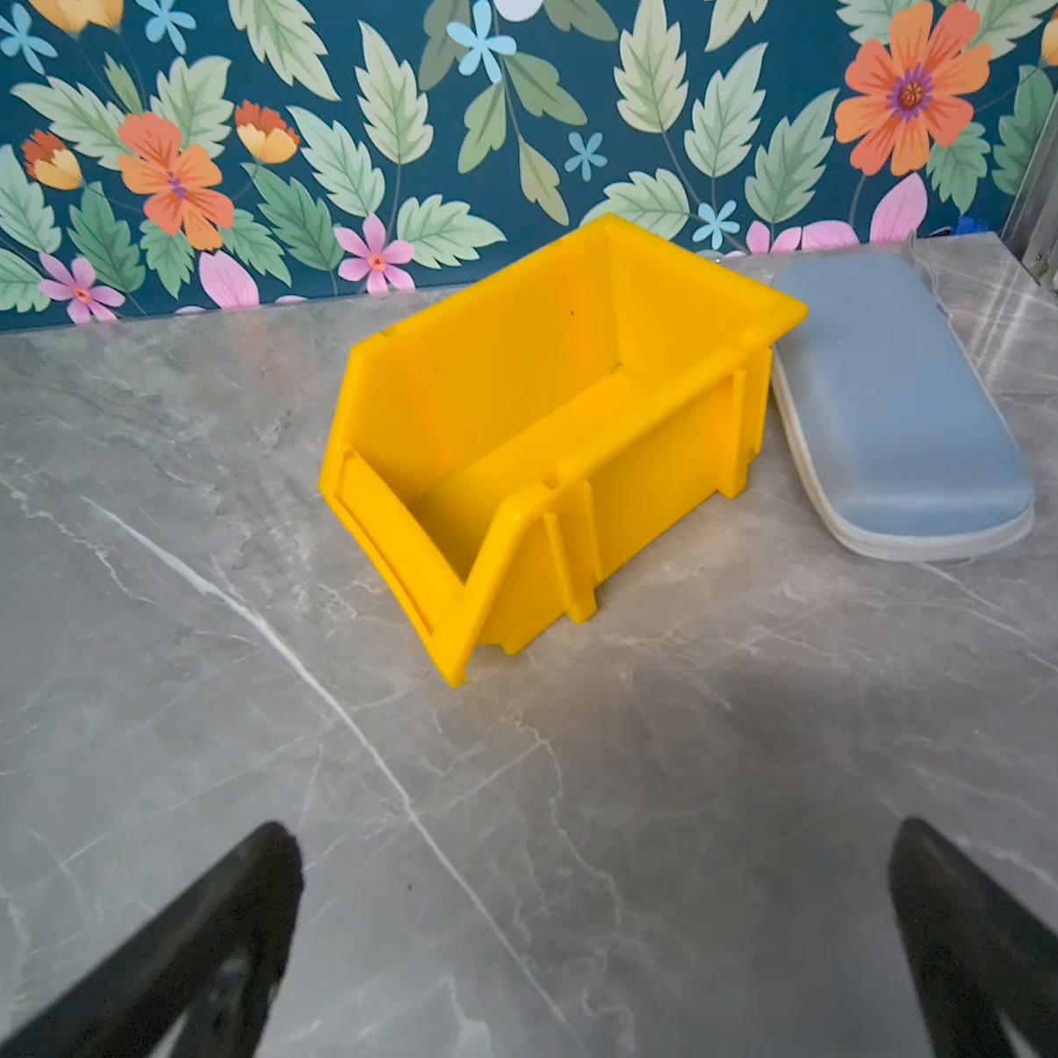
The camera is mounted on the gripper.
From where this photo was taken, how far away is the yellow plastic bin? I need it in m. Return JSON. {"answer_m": 0.307}
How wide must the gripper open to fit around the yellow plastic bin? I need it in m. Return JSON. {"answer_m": 0.128}
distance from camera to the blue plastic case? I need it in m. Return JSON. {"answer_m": 0.231}
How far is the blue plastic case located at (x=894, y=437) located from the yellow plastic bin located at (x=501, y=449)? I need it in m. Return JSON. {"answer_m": 0.180}
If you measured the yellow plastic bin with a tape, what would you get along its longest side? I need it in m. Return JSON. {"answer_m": 0.185}
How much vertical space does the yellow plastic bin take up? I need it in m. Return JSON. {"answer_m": 0.076}
